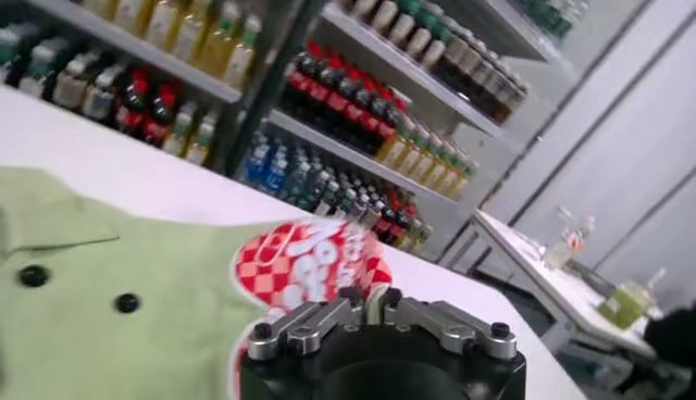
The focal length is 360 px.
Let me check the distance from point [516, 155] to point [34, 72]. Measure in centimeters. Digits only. 158.9
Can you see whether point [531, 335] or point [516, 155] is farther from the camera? point [516, 155]
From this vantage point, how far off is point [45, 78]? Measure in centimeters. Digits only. 96.2
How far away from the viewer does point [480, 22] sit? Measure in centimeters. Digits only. 148.0
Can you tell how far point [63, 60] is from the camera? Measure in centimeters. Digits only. 102.0
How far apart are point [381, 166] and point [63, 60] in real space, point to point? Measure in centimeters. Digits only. 103.1
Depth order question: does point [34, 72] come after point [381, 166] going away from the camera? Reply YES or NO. NO
